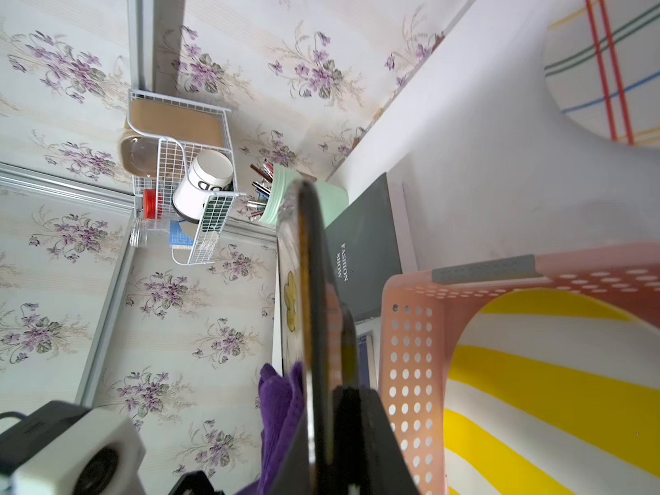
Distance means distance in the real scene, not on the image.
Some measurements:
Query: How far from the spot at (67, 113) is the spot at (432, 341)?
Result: 76.9 centimetres.
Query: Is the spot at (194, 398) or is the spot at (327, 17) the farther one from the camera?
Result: The spot at (194, 398).
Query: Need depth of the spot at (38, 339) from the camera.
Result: 61.1 centimetres.
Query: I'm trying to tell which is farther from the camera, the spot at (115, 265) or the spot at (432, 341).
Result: The spot at (115, 265).
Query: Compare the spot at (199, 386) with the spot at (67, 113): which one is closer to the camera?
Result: The spot at (67, 113).
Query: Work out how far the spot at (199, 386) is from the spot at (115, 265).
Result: 35.4 centimetres.
